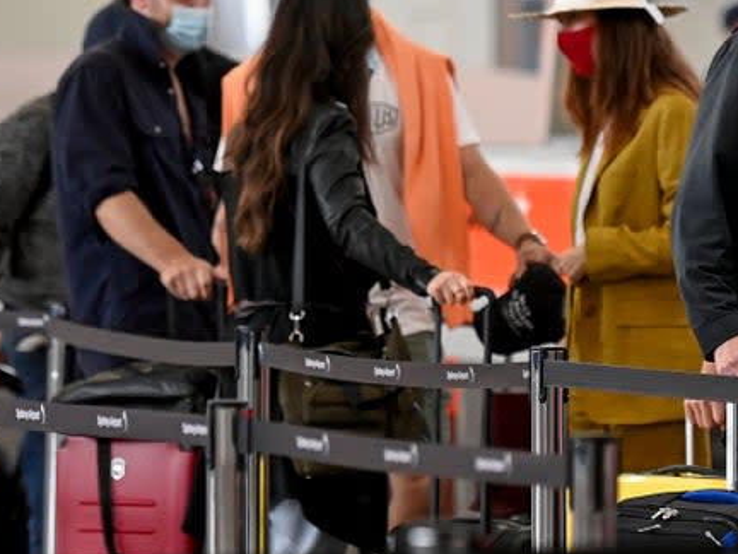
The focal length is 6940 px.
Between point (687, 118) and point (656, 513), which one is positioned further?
point (687, 118)

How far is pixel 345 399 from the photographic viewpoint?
14289 millimetres

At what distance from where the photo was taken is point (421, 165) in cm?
1512

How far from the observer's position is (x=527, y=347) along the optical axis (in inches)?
549

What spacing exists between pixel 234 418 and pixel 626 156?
4.05 m

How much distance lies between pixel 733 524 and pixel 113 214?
3.25 m

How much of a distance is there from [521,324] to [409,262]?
63 cm

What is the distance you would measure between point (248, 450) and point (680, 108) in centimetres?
390

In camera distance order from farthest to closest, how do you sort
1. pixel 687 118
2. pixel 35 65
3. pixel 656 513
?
pixel 35 65
pixel 687 118
pixel 656 513

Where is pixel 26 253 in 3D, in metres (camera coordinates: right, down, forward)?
(-0.87, -0.06, 17.73)

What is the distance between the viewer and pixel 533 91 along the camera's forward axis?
38662 millimetres

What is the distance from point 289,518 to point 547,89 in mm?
16628

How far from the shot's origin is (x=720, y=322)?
40.1ft

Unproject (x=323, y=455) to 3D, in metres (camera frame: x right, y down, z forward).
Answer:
(-0.07, 0.27, 10.69)

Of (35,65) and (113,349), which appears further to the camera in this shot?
(35,65)

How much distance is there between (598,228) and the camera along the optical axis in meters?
14.5

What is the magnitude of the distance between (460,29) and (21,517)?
33.4 metres

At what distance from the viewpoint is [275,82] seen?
14267 mm

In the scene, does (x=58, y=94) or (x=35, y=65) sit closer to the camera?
(x=58, y=94)

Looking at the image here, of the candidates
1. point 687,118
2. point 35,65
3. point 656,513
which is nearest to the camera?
point 656,513

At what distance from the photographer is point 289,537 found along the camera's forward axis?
51.0 ft

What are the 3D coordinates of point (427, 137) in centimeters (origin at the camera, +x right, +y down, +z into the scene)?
(13, -30, 1516)

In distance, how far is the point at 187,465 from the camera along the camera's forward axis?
14526mm
